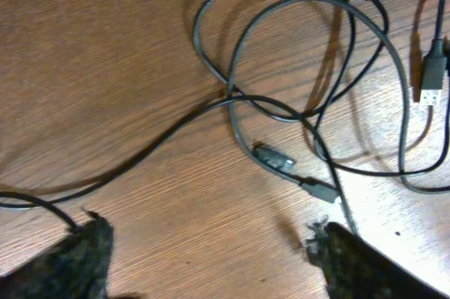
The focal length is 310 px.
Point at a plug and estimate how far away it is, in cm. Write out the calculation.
Location: (435, 59)
Edge pixels: (427, 105), (439, 39)
Size in the image = sqrt((439 - 427)^2 + (105 - 39)^2) = 67 px
Actual size ≈ 5.1 cm
Depth = focal length * actual size / size in the image = 310 * 5.1 / 67 = 23.6 cm
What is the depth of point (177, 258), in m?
0.234
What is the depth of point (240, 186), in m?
0.230
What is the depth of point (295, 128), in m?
0.227
